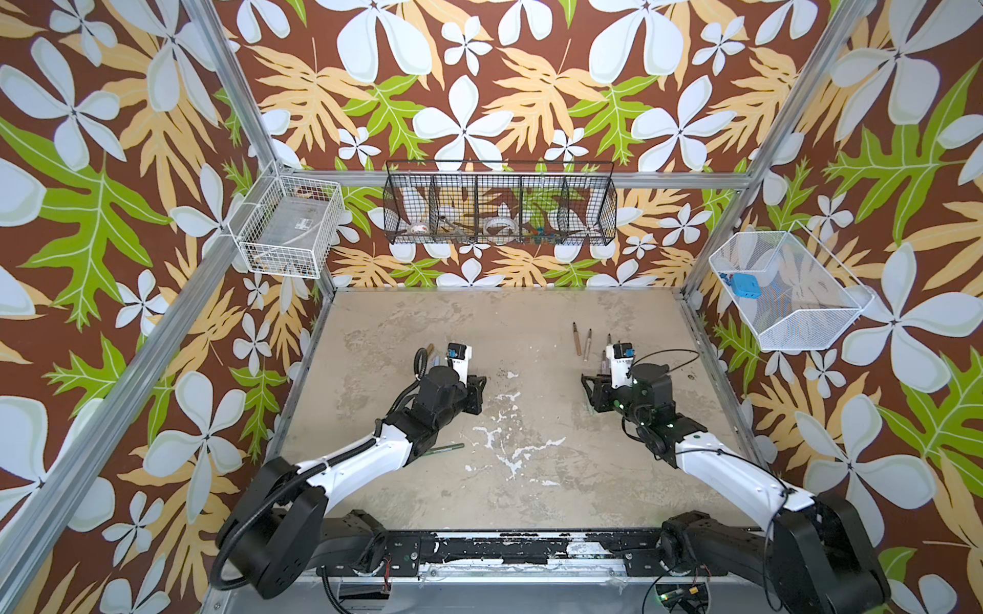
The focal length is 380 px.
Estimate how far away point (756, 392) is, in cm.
95.1
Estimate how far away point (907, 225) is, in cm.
59.7
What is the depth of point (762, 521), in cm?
47.5
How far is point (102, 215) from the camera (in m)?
0.519
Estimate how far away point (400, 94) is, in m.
0.806
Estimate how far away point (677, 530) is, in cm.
65.5
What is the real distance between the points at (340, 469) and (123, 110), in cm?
61.0
